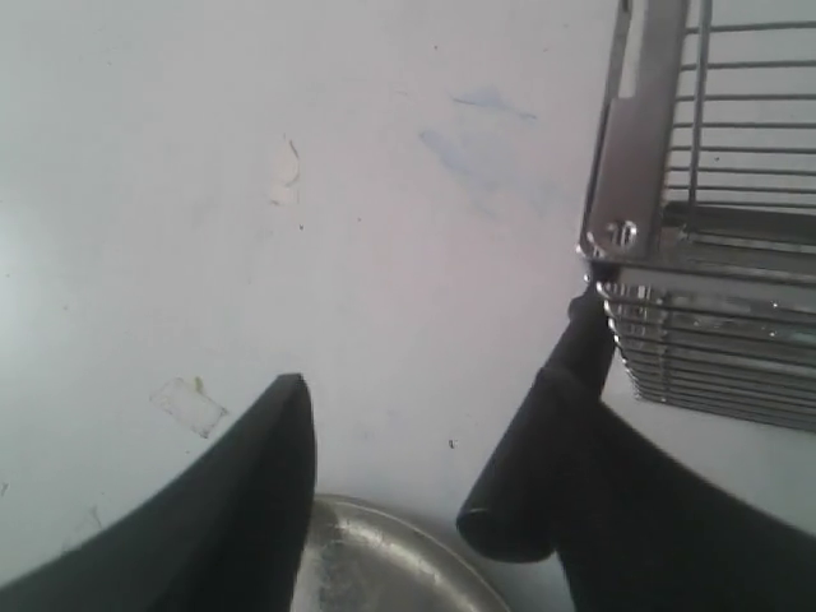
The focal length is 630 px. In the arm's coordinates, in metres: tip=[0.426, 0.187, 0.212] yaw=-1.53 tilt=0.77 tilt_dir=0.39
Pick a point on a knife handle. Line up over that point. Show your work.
Knife handle: pixel (536, 460)
Spot straight below the gripper: (538, 493)
Gap right in the picture ~ 0.024 m
Gap up in the picture ~ -0.003 m
Picture right, in the arm's axes = (cos(yaw), sin(yaw)) = (cos(-1.53), sin(-1.53)) = (0.041, -0.999)
Picture up, in the arm's axes = (-sin(yaw), cos(yaw)) = (0.999, 0.041)
Move = gap right * picture right + gap up * picture up = 0.024 * (0.041, -0.999) + (-0.003) * (0.999, 0.041) = (-0.002, -0.024) m
Target = tip + move = (0.426, 0.187) + (-0.002, -0.024) = (0.424, 0.163) m
Length of the move = sqrt((-0.002)**2 + (-0.024)**2) = 0.024 m
Lined up to begin with (within 0.02 m)? 0.024 >= 0.02, so no
